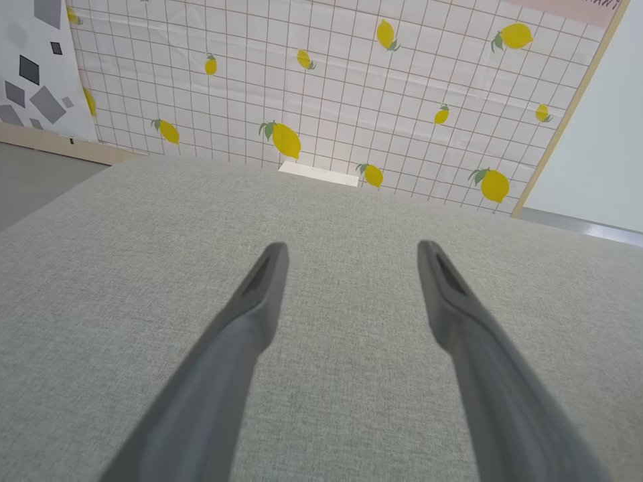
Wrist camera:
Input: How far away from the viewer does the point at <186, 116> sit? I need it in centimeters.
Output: Maybe 88.9 cm.
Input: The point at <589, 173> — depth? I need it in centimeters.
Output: Its depth is about 95.9 cm.
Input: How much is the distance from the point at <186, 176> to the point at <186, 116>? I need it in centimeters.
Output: Straight line: 61.7 cm.
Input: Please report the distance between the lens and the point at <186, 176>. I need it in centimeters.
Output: It's 37.5 cm away.
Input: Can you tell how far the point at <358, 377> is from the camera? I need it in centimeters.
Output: About 19.4 cm from the camera.
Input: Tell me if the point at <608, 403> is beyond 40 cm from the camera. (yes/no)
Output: no
